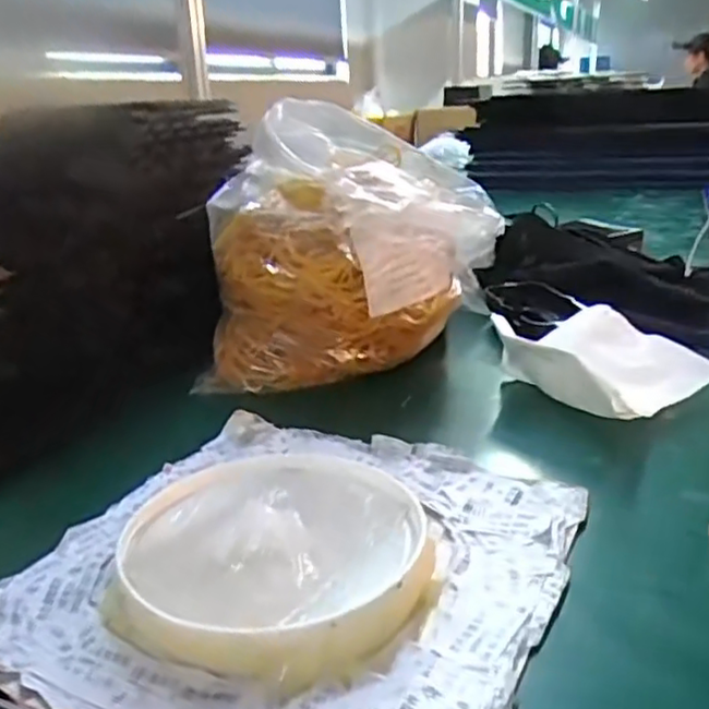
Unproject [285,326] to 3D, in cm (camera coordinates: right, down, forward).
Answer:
(-4.3, -1.7, 44.9)

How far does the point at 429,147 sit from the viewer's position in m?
1.738

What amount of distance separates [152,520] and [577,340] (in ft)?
0.941

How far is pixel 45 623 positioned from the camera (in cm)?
26.2

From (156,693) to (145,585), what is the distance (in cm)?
4.1

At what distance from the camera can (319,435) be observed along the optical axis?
390mm

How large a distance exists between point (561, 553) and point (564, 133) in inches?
43.71

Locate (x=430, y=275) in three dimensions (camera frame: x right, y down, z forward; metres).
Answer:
(0.049, -0.052, 0.467)

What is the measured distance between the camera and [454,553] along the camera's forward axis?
0.950 feet

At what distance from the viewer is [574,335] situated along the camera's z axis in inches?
18.15

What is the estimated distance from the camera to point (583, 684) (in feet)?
0.758

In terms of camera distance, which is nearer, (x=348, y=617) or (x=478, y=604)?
(x=348, y=617)

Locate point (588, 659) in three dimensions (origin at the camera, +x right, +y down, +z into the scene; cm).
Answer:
(7.9, 10.3, 24.1)

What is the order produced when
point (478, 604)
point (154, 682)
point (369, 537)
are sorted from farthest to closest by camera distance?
point (369, 537) > point (478, 604) > point (154, 682)

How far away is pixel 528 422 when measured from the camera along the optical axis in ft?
1.345

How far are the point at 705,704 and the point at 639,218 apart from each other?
869 mm

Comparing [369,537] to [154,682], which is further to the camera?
[369,537]

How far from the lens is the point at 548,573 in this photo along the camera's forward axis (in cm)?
27.8

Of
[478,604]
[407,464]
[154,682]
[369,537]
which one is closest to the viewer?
[154,682]

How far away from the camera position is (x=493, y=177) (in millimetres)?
1295

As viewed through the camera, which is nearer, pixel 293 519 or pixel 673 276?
pixel 293 519

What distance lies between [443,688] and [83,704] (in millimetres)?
115

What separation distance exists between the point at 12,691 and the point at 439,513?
0.176 meters
